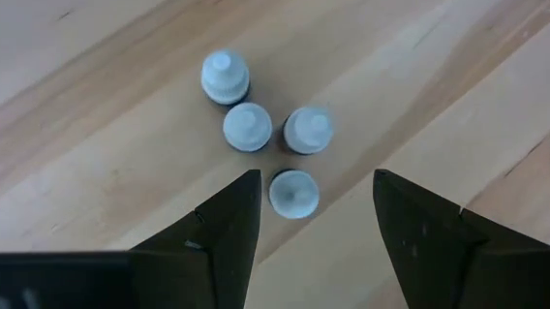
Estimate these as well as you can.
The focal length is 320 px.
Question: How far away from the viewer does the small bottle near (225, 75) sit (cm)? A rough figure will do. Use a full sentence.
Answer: Seen from the camera, the small bottle near (225, 75) lies at a depth of 11 cm.

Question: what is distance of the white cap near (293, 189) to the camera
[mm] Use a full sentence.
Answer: Along the camera's viewing axis, the white cap near (293, 189) is 112 mm out.

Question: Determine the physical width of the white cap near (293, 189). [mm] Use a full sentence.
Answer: The true width of the white cap near (293, 189) is 18 mm.

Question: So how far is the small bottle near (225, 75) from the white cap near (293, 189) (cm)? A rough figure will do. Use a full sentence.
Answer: The direct distance between the small bottle near (225, 75) and the white cap near (293, 189) works out to 5 cm.

